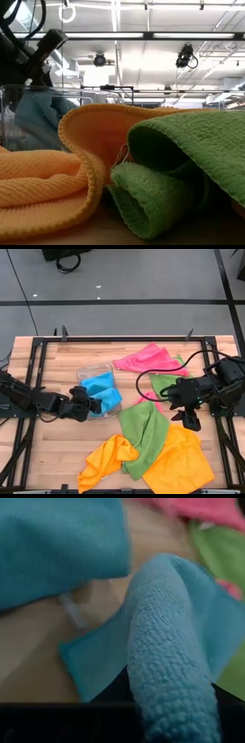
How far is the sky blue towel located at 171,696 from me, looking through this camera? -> 2.3 inches
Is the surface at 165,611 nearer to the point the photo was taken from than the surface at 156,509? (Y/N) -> Y
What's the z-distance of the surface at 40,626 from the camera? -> 6.6 inches
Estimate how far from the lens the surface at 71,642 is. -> 7.0 inches
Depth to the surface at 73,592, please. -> 7.5 inches
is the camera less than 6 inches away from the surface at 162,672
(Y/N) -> Y
